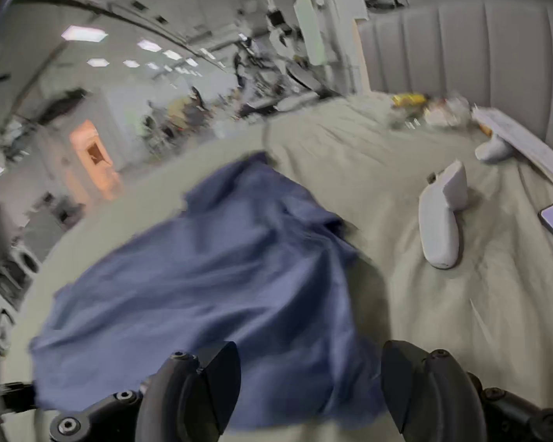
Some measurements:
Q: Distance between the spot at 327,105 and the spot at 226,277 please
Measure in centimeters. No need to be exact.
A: 79 cm
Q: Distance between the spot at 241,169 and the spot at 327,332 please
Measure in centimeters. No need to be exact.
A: 33 cm
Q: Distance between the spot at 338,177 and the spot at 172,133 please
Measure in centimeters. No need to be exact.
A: 636 cm
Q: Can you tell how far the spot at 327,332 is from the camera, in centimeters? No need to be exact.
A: 13 cm
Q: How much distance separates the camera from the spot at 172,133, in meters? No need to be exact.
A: 5.43 m
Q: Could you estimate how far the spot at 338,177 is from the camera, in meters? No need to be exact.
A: 0.31 m
